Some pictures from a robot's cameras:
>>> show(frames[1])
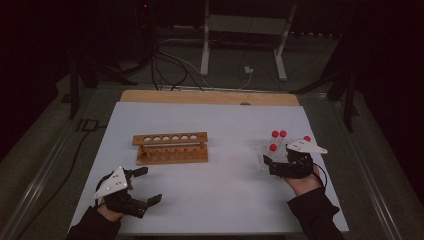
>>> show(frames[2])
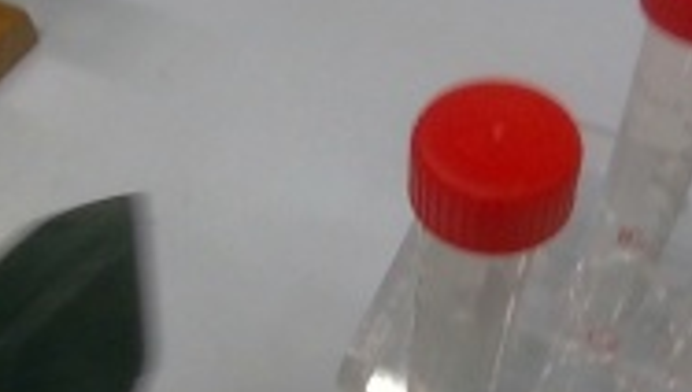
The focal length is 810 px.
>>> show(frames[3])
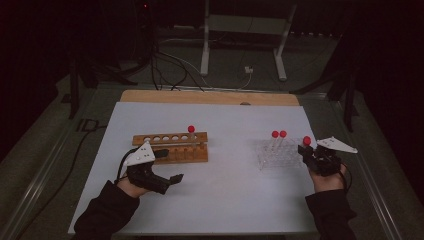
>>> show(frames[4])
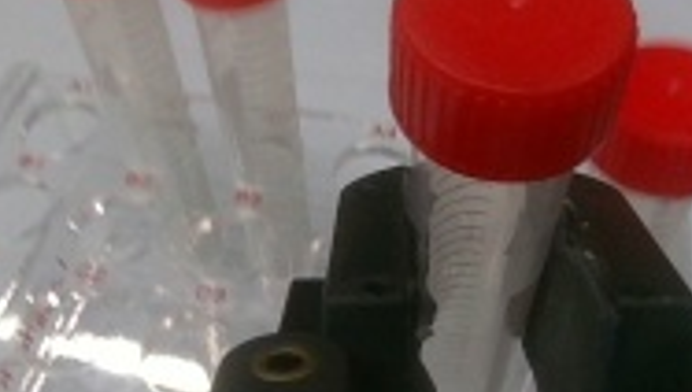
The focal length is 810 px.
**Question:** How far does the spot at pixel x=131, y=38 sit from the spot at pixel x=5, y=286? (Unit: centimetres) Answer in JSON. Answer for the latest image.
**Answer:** {"estimate_cm": 5.4}

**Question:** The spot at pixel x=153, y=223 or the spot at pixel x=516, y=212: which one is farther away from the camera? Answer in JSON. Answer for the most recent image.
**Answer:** {"estimate": "spot at pixel x=153, y=223"}

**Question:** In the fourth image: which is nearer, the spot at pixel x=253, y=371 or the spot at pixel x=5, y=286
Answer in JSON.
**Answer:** {"estimate": "spot at pixel x=253, y=371"}

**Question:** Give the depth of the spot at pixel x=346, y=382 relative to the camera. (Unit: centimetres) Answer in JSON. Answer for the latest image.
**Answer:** {"estimate_cm": 6.8}

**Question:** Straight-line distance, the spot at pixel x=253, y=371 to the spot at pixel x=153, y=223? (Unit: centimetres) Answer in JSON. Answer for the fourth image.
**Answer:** {"estimate_cm": 10.3}

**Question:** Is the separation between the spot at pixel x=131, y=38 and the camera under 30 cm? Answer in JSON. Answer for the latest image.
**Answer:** {"estimate": true}

